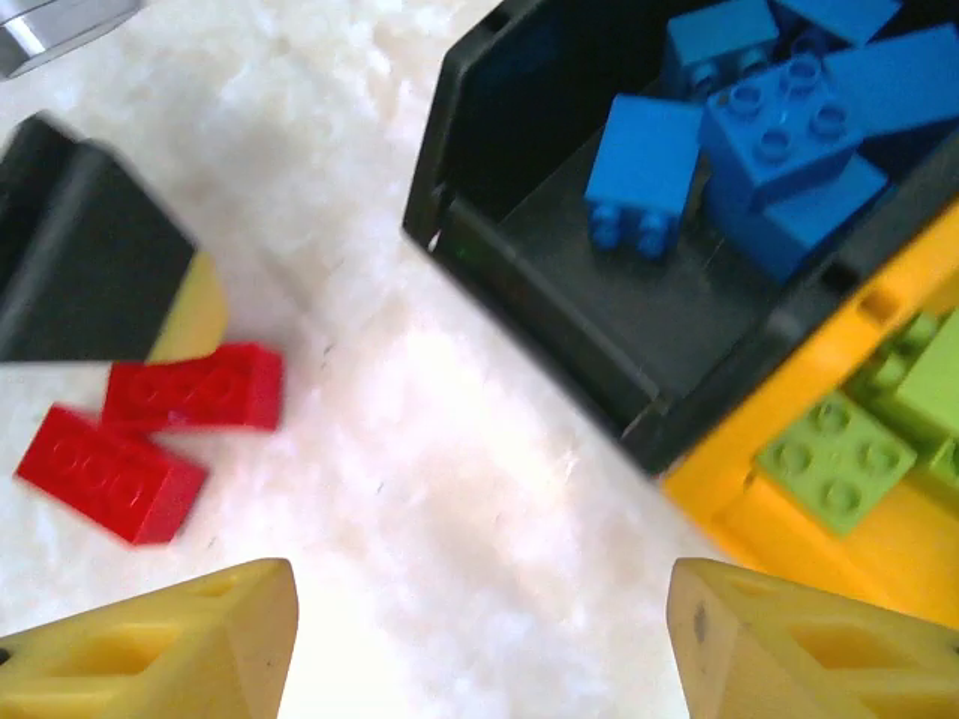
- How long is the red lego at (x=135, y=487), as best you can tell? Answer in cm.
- 6.7 centimetres
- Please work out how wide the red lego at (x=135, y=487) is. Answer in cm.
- 3.2 centimetres
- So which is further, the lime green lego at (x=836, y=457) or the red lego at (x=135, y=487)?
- The red lego
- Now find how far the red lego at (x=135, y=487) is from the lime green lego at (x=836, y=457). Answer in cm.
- 23.5 centimetres
